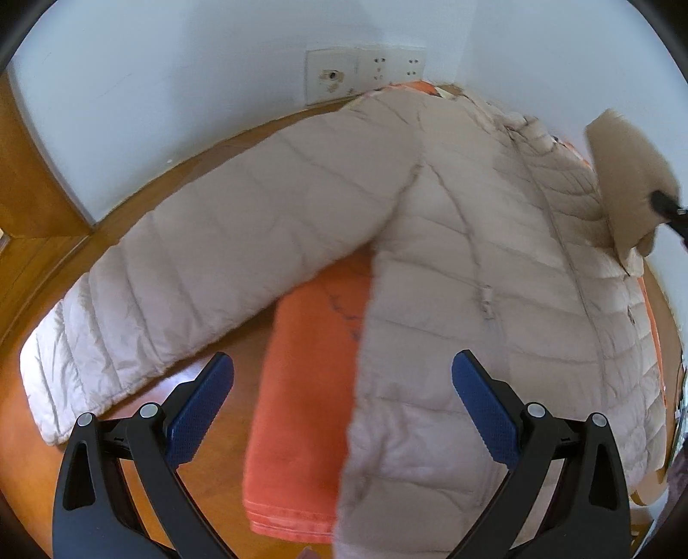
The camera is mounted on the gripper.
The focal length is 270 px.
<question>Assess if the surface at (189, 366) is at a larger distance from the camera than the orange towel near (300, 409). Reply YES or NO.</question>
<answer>YES</answer>
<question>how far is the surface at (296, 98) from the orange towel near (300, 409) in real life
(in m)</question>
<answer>0.382 m</answer>
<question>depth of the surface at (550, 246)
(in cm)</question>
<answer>21.4 cm</answer>
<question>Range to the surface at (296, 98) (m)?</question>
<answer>0.313 m</answer>
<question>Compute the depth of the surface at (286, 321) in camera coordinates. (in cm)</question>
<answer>17.1 cm</answer>
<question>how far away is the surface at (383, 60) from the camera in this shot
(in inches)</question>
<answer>13.2 in</answer>
